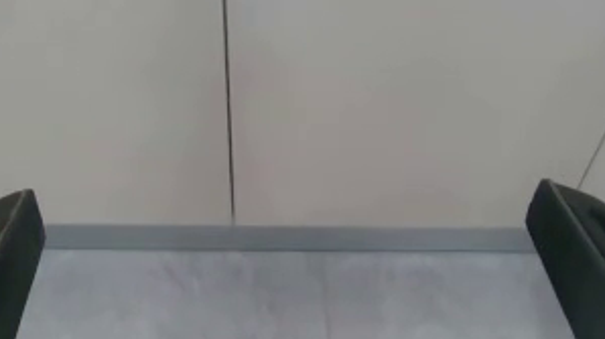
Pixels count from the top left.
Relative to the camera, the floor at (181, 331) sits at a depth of 0.877 metres.
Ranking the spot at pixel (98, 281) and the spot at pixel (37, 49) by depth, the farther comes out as the spot at pixel (98, 281).
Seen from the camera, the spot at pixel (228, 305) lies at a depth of 0.912 metres.
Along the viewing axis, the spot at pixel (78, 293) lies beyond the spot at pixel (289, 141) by 0.142 metres.
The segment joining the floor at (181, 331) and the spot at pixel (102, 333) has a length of 0.110 metres.
